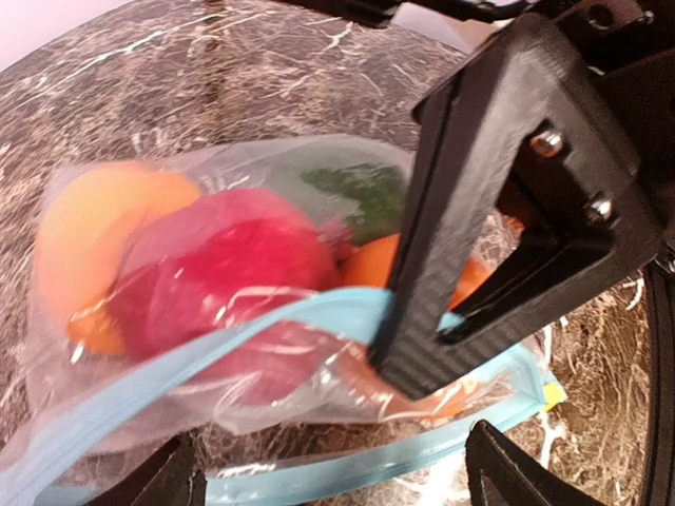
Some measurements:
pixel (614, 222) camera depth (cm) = 6.5
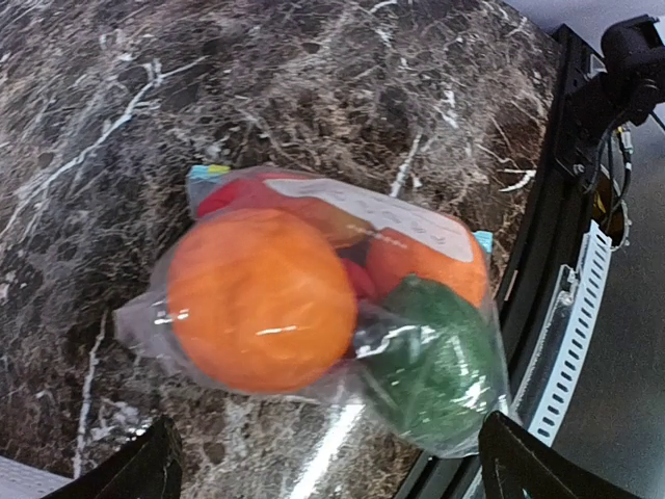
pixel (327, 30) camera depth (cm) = 29.3
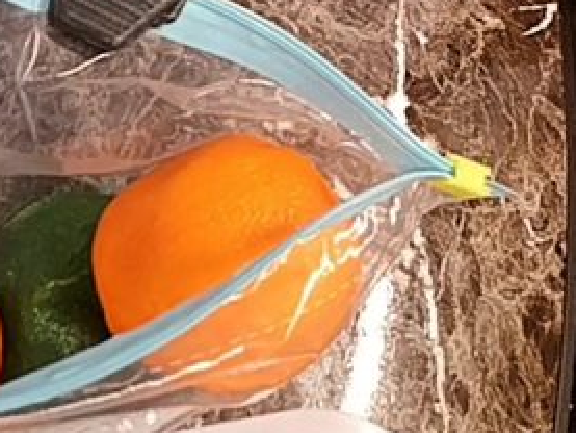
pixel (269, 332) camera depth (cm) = 16.7
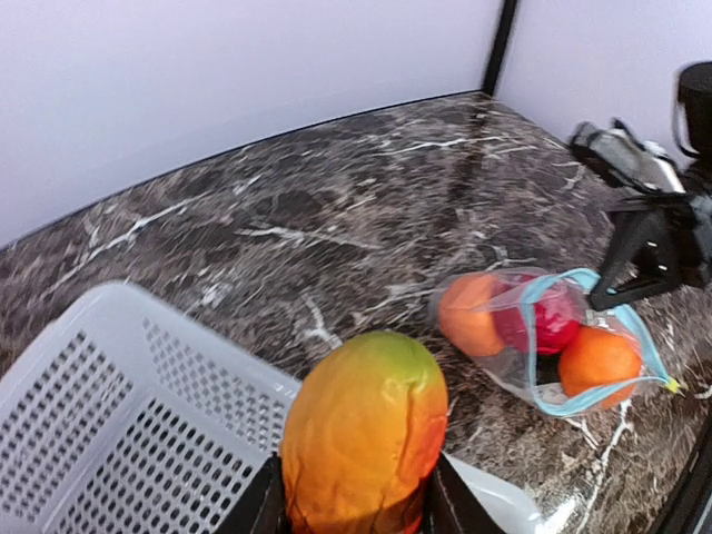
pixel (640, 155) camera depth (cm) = 20.8
